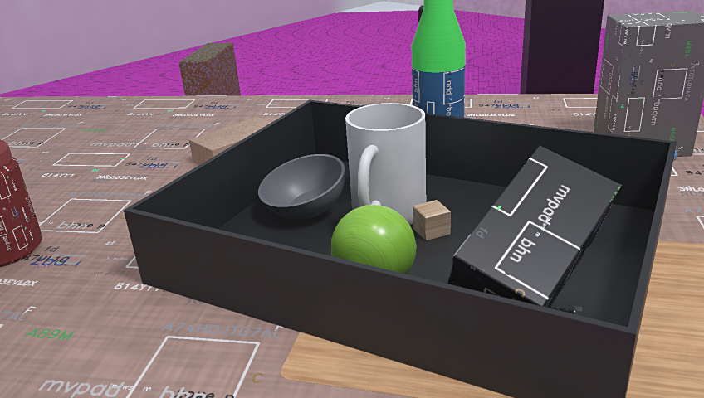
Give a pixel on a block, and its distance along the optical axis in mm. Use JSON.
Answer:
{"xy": [432, 220], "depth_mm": 587}

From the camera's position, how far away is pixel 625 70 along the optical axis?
0.69 meters

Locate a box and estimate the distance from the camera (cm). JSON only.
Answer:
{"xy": [652, 77], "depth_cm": 68.9}

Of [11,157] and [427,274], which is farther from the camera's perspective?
[11,157]

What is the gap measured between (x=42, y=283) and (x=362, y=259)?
0.998ft

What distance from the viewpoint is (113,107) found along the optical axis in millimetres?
1033

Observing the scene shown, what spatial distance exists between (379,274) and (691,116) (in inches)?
18.87

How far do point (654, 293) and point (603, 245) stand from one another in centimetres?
7.2

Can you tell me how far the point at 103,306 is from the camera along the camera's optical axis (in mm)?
540

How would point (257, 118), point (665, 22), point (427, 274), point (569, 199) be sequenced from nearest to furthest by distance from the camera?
point (569, 199) → point (427, 274) → point (665, 22) → point (257, 118)

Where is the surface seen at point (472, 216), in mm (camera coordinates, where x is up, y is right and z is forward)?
(-18, 120, 631)

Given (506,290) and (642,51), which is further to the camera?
(642,51)

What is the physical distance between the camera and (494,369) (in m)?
0.41

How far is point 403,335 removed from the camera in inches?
17.37

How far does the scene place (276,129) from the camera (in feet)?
2.31

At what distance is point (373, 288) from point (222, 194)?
259 mm

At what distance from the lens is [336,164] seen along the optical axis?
659 millimetres

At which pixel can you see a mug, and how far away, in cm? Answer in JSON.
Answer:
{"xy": [387, 157], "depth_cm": 58.6}

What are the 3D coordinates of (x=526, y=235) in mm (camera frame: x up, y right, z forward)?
(-25, 119, 430)

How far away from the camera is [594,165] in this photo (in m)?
0.63
